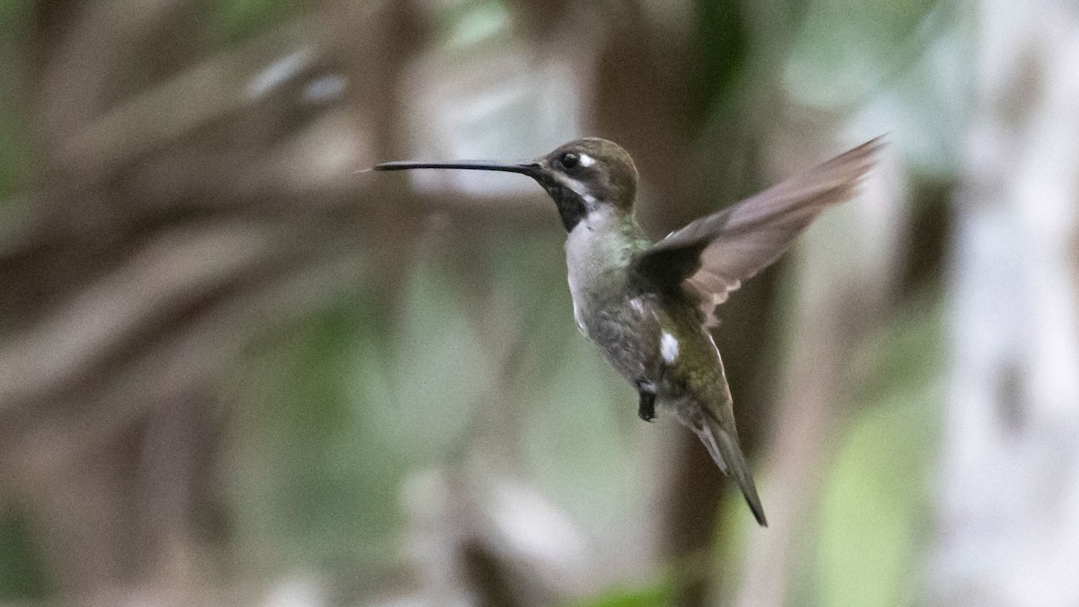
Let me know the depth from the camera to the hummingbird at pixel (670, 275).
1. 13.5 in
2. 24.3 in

1. 13.5 in

